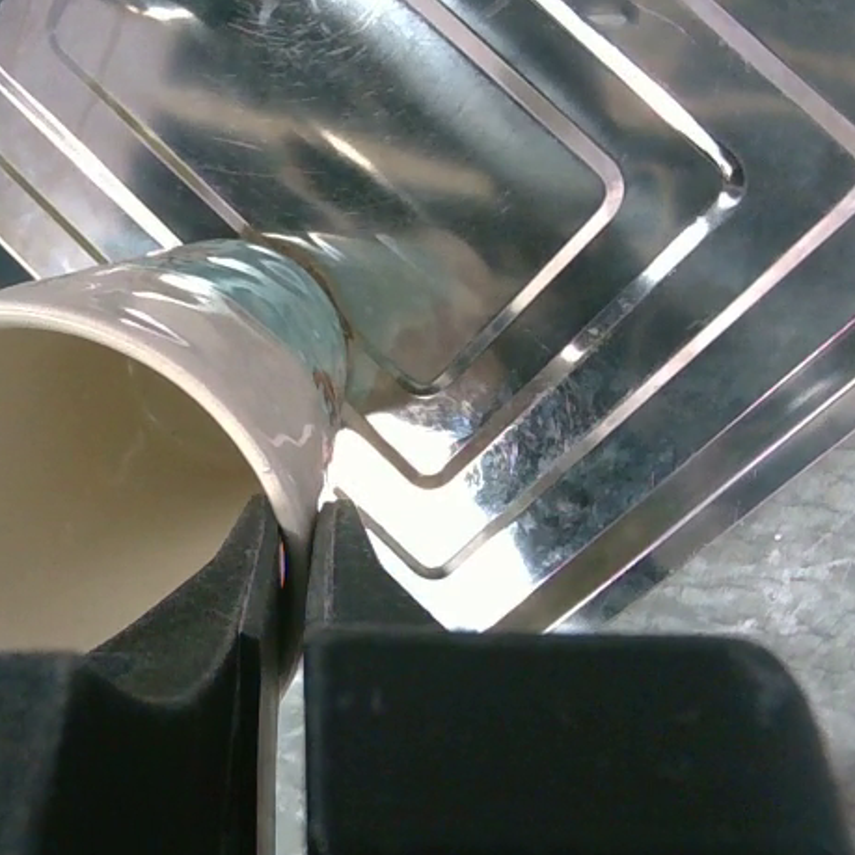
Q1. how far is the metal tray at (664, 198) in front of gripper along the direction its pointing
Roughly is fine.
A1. 11cm

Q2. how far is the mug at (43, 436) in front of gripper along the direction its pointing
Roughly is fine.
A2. 3cm

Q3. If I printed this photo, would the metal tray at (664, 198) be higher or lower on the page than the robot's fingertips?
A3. higher

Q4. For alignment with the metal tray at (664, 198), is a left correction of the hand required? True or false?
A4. false

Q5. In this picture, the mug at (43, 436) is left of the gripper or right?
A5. left

